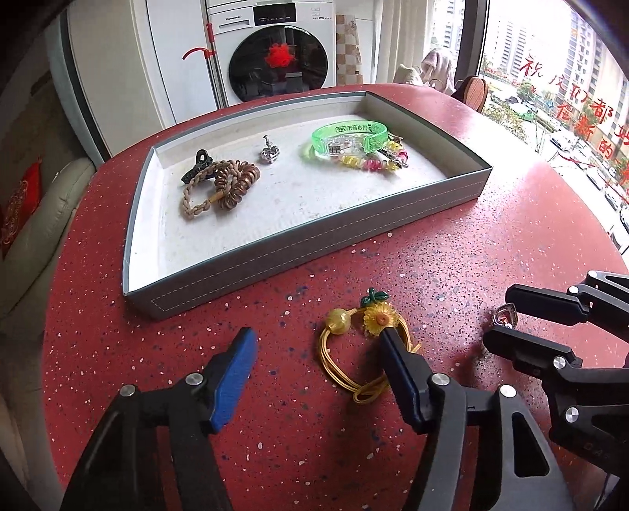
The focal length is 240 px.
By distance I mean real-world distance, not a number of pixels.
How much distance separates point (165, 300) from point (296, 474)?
0.118 metres

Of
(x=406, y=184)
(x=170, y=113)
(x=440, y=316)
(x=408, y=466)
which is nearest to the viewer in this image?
(x=408, y=466)

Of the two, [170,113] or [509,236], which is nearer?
[509,236]

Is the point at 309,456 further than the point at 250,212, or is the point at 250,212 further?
the point at 250,212

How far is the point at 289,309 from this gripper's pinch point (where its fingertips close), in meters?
0.021

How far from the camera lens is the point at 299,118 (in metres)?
0.270

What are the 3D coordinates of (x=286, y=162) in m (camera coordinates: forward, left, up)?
(0.215, 0.029, 0.101)

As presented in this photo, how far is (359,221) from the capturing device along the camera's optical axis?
0.463 feet

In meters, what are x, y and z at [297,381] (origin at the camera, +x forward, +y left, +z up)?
(0.116, 0.010, -0.059)

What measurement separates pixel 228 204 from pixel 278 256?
72 mm

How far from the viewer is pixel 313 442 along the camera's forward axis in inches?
3.86

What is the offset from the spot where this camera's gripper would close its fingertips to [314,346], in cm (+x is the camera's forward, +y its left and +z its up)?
(-0.4, 0.1, -0.7)

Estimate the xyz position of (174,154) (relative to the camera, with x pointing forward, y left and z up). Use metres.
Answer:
(0.231, 0.171, 0.137)

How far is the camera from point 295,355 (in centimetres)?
12.4

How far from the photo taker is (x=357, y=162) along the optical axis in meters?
0.203

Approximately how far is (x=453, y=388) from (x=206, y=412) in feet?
0.272

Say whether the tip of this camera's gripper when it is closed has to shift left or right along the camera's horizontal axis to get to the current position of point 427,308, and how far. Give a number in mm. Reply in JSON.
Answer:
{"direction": "right", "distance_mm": 67}

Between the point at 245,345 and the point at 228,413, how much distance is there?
3.6 centimetres

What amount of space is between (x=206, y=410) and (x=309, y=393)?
0.062 meters

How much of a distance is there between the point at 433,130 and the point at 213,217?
236mm

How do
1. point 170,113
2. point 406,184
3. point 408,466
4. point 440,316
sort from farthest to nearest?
1. point 170,113
2. point 406,184
3. point 440,316
4. point 408,466

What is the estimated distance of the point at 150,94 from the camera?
544mm

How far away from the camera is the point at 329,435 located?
0.100 m

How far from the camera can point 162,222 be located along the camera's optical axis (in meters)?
0.182

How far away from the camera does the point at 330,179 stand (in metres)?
0.197

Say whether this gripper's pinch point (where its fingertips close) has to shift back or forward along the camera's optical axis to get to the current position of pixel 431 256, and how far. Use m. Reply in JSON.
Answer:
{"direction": "forward", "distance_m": 0.026}
